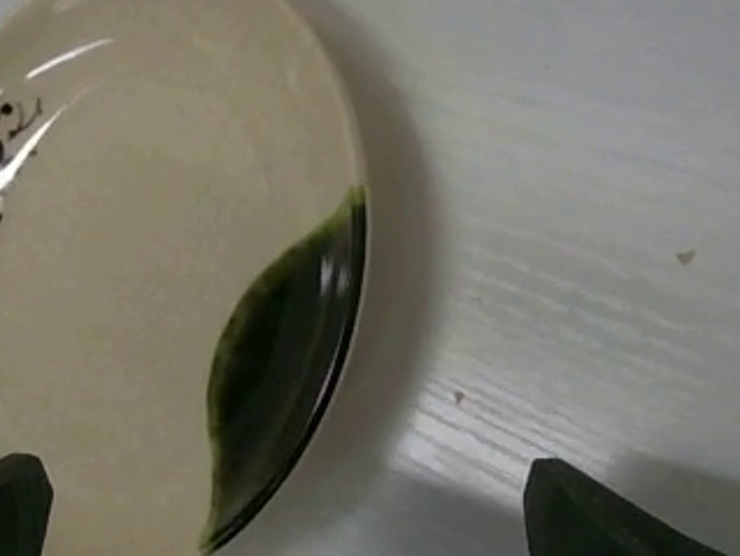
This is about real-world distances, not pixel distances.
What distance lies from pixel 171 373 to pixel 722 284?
12.3cm

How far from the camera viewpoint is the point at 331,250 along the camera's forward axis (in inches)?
7.44

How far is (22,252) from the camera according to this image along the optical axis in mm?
245

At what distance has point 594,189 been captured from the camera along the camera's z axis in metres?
0.17

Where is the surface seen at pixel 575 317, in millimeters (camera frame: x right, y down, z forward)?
(37, 8, 170)

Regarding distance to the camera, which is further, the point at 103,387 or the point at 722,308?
the point at 103,387

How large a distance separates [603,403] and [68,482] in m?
0.14

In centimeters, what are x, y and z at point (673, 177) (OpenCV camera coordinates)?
(5.3, -1.7, 16.6)

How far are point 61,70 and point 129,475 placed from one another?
11.1 centimetres

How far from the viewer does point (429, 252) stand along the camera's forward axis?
0.19 meters

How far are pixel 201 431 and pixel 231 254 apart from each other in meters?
0.04

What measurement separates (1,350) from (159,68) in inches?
3.45

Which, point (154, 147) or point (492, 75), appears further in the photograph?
point (154, 147)

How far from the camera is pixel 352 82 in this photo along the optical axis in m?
0.20

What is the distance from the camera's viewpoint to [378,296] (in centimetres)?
19.1

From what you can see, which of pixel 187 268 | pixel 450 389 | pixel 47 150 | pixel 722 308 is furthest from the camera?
pixel 47 150

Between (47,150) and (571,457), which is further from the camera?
(47,150)

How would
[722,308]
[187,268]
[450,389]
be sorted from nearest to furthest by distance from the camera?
[722,308] < [450,389] < [187,268]

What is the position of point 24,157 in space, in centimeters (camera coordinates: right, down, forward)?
(-9.5, -3.3, 24.9)

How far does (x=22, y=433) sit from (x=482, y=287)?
133 mm

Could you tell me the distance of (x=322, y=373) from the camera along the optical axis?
178 mm

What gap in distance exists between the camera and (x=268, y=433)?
0.19 metres

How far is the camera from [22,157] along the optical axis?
25.0 centimetres
